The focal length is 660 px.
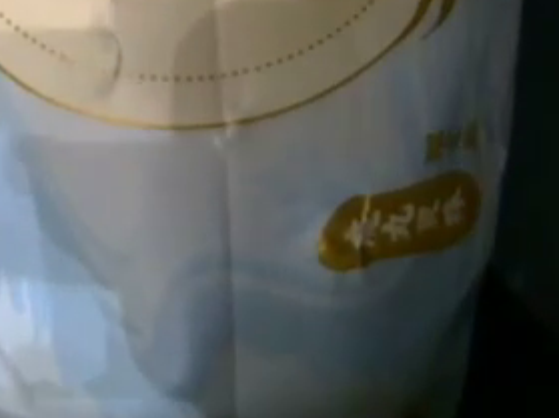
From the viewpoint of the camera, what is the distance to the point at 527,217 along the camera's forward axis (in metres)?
0.317

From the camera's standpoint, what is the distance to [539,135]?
0.320 meters

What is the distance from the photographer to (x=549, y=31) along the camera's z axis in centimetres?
32.4

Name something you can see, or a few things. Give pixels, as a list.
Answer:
- pack [201,111]

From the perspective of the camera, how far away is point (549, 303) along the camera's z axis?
1.044 ft

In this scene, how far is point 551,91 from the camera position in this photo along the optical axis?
32.3 centimetres
